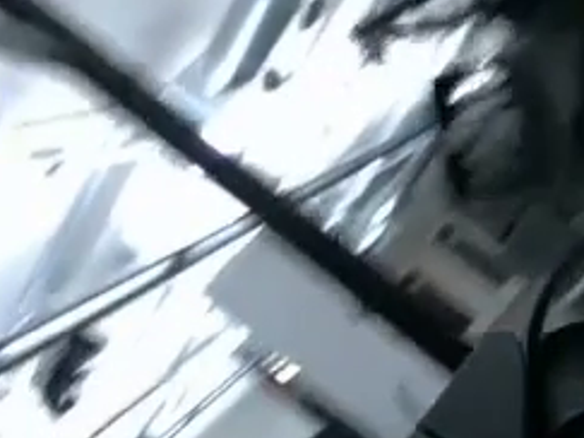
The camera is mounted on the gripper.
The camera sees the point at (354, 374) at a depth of 3.62 m.
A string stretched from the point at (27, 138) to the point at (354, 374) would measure 1.69 m.
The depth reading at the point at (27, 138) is 3.42 m.
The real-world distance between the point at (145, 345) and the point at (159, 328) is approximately 0.12 m.
